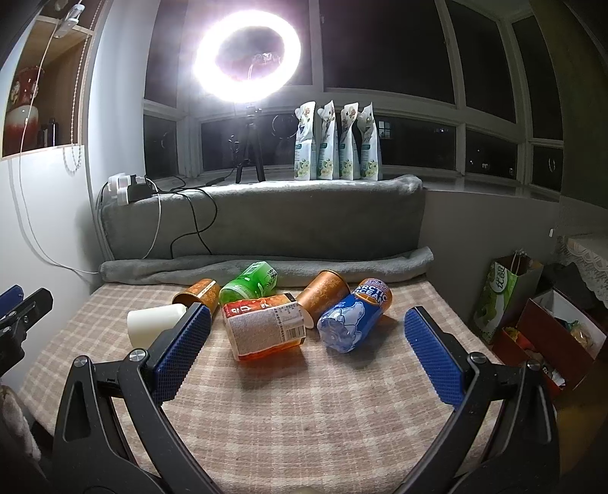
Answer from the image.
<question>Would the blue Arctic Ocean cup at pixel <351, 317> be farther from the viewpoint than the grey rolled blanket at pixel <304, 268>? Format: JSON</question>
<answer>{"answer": false}</answer>
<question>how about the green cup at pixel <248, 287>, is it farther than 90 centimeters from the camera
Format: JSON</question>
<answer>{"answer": false}</answer>
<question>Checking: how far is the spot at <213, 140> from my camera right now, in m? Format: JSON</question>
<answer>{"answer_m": 1.143}</answer>
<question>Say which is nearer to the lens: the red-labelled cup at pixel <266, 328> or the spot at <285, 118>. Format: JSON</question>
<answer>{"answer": "red-labelled cup at pixel <266, 328>"}</answer>
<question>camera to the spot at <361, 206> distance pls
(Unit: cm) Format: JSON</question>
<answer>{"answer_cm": 47.2}</answer>
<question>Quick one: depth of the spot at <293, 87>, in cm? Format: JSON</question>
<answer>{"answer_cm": 101.7}</answer>
